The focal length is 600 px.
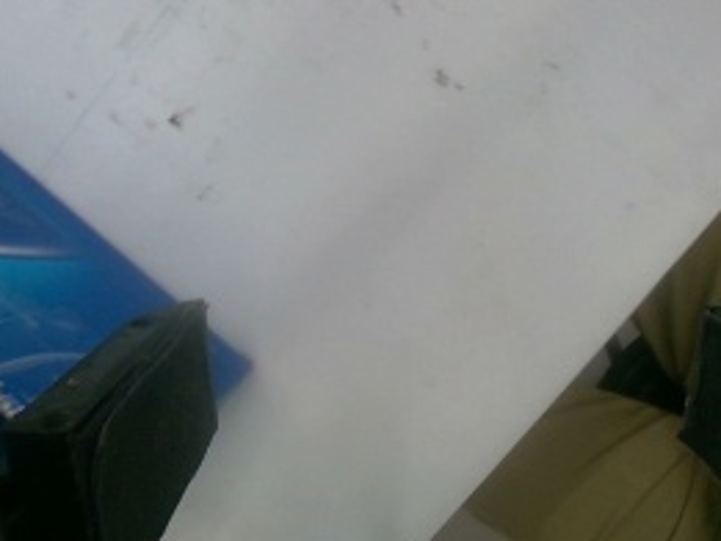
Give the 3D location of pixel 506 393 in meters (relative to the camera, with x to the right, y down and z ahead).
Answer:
(0.082, 0.069, 0.329)

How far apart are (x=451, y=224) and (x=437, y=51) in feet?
0.30

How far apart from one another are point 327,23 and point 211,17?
0.06 m

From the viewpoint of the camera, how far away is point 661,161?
0.32 m

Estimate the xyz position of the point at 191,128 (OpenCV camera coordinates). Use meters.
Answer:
(-0.090, -0.076, 0.329)

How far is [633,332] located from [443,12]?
379 mm

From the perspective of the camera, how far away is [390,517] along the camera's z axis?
1.100 feet

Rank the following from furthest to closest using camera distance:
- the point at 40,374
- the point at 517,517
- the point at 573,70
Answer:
the point at 517,517
the point at 573,70
the point at 40,374

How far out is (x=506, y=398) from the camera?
1.080 feet

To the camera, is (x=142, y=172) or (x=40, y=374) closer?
(x=40, y=374)

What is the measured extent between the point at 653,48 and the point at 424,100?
0.13 meters

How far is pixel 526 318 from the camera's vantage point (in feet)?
1.07

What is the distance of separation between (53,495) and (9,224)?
23.1 centimetres

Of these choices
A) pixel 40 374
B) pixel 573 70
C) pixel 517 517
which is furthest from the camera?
pixel 517 517

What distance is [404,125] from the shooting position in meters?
0.32

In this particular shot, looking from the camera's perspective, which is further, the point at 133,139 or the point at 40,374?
the point at 133,139

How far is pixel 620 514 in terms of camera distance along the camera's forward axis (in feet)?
1.46

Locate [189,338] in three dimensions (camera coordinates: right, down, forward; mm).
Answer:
(-26, 10, 92)

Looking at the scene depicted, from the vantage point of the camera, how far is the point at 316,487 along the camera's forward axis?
336 millimetres

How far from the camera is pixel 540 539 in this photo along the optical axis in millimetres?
466

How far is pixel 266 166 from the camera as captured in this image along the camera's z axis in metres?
0.33

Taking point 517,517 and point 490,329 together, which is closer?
point 490,329

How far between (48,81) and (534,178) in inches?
10.50
